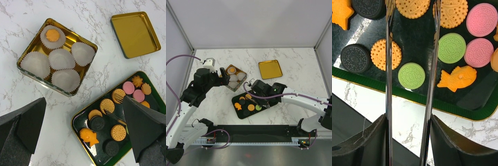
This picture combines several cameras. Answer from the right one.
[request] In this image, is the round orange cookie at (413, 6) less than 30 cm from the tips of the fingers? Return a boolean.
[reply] True
